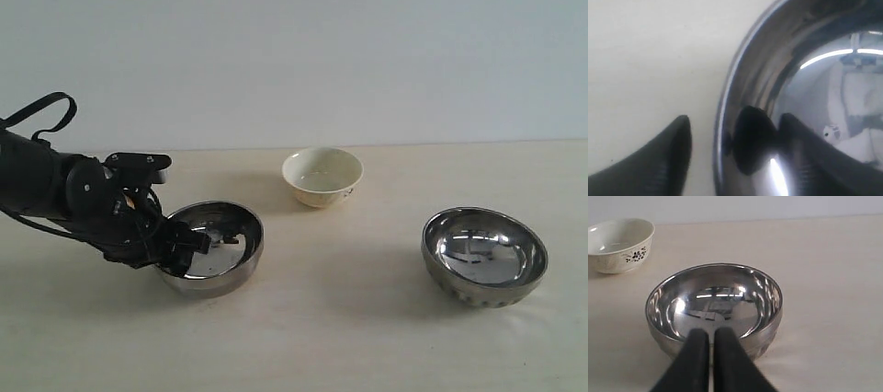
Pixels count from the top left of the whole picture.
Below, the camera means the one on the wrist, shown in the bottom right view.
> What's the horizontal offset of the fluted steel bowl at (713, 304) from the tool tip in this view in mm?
right: 3mm
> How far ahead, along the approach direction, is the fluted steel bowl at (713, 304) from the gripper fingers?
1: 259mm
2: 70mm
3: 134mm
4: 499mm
1: 259mm
